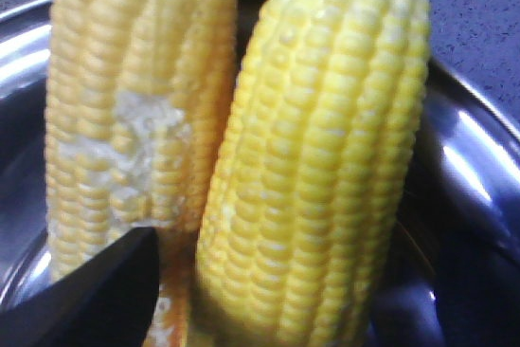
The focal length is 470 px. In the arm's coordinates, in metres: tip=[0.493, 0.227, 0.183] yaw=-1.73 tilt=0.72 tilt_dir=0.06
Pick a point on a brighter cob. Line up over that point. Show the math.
Brighter cob: at (323, 171)
Going straight down, the gripper lands at: (305, 263)
Gap right in the picture ≈ 0.009 m
Gap up in the picture ≈ 0.016 m
Picture right, in the arm's axes = (cos(yaw), sin(yaw)) = (cos(-1.73), sin(-1.73)) = (-0.159, -0.987)
Picture up, in the arm's axes = (-sin(yaw), cos(yaw)) = (0.987, -0.159)
Move = gap right × picture right + gap up × picture up = 0.009 × (-0.159, -0.987) + 0.016 × (0.987, -0.159) = (0.014, -0.011) m
Goal = tip + move = (0.493, 0.227) + (0.014, -0.011) = (0.507, 0.216) m
Distance to move = √(0.014² + (-0.011)²) = 0.018 m
Already lined up (within 0.02 m)? 0.018 < 0.02, so yes
